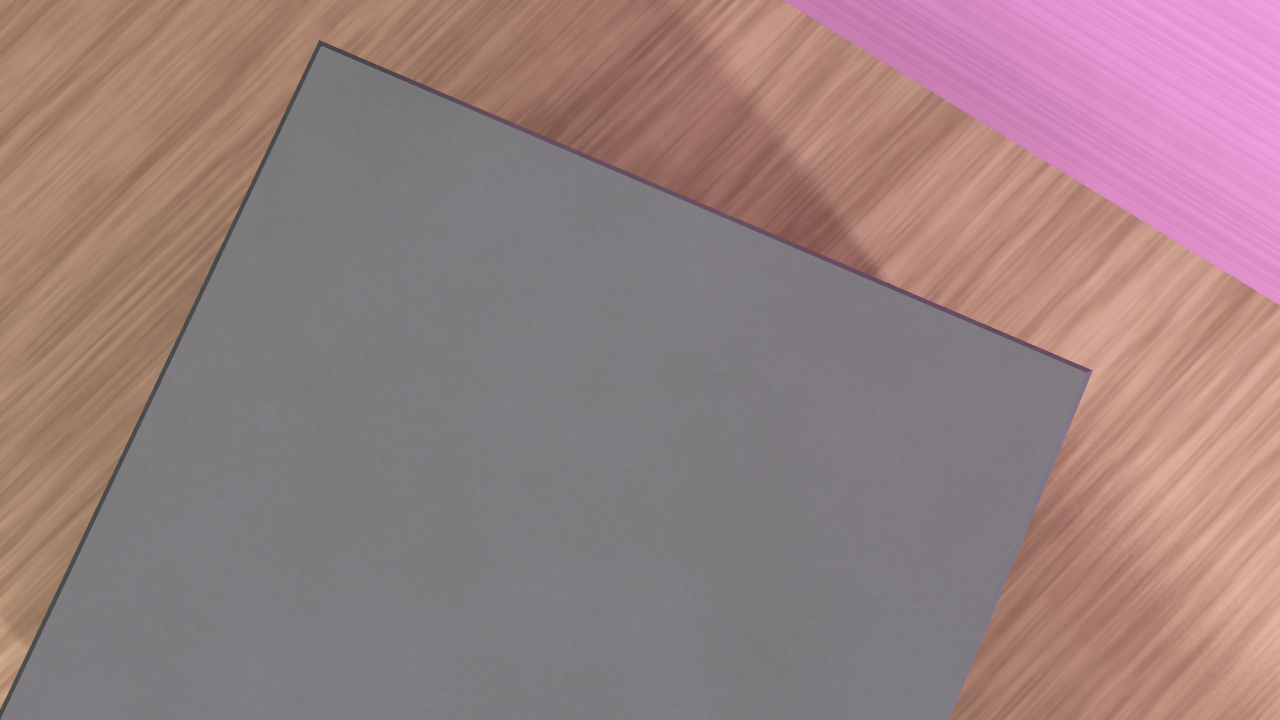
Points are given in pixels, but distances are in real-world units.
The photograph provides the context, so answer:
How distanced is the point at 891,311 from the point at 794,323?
13mm

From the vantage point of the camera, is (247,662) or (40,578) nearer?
(247,662)

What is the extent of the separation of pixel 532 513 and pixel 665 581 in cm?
2.0

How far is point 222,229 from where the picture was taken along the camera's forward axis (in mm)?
378

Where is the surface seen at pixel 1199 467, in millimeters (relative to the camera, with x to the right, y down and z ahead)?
(93, 18, 372)

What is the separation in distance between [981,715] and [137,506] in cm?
14.5

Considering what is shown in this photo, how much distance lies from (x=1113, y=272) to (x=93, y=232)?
172 mm

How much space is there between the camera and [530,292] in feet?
0.986

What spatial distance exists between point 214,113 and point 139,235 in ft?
0.080

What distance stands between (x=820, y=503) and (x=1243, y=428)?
0.108 m

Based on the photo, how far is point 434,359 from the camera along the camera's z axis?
0.299 meters

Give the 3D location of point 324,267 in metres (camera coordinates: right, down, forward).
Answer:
(-0.042, -0.012, 0.301)

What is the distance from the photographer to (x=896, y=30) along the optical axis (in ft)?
1.196

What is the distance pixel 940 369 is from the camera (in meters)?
0.299

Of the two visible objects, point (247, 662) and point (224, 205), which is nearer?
point (247, 662)

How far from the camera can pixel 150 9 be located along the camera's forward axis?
15.12 inches

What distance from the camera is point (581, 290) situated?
0.987 ft

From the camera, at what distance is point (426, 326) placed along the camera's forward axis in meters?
0.300

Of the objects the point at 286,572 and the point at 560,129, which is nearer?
the point at 286,572

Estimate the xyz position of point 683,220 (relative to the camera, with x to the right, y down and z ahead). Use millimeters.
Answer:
(6, -19, 302)

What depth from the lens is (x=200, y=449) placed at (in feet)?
0.975
